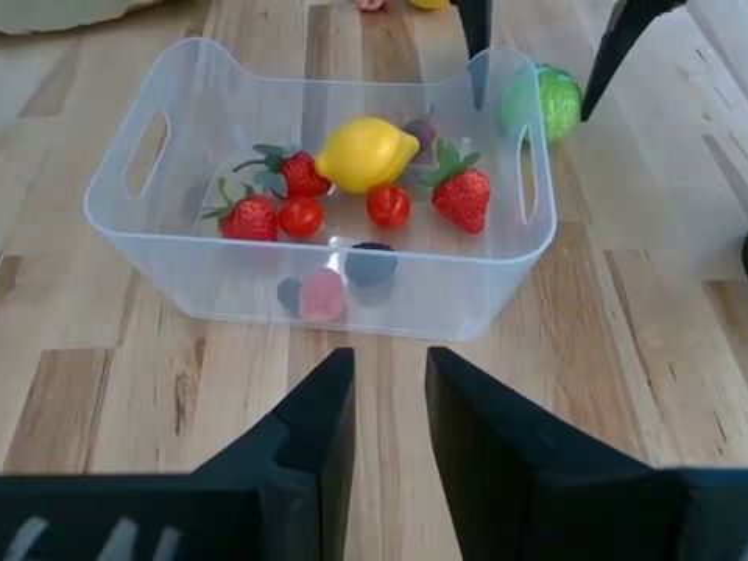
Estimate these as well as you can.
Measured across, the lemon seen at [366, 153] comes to 1.7 inches.
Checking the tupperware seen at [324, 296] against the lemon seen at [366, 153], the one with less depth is the tupperware.
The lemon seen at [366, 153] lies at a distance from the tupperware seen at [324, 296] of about 3.5 inches.
